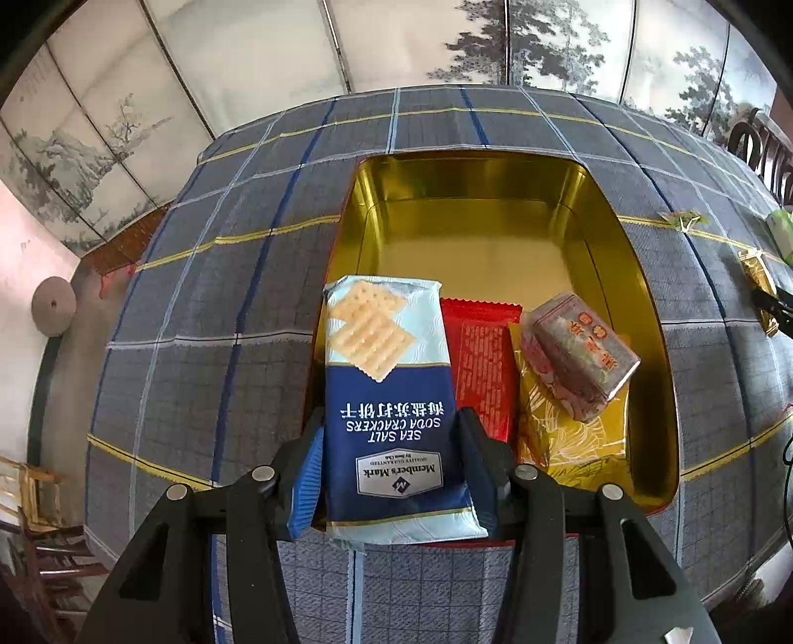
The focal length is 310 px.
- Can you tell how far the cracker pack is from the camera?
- Approximately 4.2 inches.
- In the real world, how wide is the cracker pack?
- I'd estimate 1.9 inches.
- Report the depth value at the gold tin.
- Around 8.6 inches.
